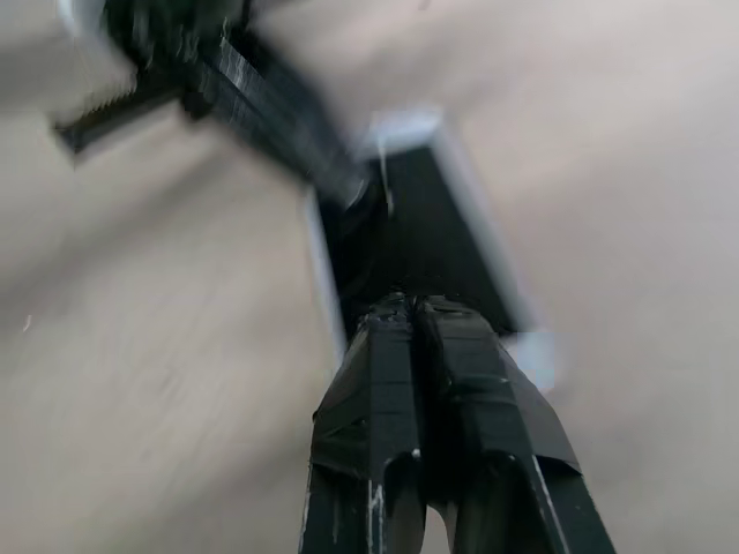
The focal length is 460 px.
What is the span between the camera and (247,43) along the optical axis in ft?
0.476

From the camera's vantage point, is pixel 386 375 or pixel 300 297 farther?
pixel 300 297

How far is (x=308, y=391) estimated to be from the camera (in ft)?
0.417

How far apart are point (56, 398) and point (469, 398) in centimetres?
13.0

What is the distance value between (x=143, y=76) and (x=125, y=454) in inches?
4.66

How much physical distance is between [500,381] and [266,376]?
8.3 cm

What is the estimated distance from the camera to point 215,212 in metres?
0.161

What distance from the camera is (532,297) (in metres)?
0.131

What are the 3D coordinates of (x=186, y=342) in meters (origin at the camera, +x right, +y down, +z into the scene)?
(-0.055, 0.021, 0.140)

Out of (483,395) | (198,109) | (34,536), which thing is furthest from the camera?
(198,109)

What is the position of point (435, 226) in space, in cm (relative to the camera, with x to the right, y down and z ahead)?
(2.3, -1.6, 14.7)

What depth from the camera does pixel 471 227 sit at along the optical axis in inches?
5.77

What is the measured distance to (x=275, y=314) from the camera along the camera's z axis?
0.141 metres

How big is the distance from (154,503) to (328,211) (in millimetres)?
98

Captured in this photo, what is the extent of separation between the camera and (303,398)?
4.98 inches

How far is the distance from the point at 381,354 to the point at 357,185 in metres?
0.090

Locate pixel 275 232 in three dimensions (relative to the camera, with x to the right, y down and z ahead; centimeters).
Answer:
(-3.0, -1.4, 15.3)

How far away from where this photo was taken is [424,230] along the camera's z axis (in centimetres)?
14.7

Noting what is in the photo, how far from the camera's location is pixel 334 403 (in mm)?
66

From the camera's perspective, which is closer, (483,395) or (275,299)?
(483,395)

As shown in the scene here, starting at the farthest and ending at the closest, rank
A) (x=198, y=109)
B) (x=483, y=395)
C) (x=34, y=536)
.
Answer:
(x=198, y=109), (x=34, y=536), (x=483, y=395)

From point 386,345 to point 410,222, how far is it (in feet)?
0.276
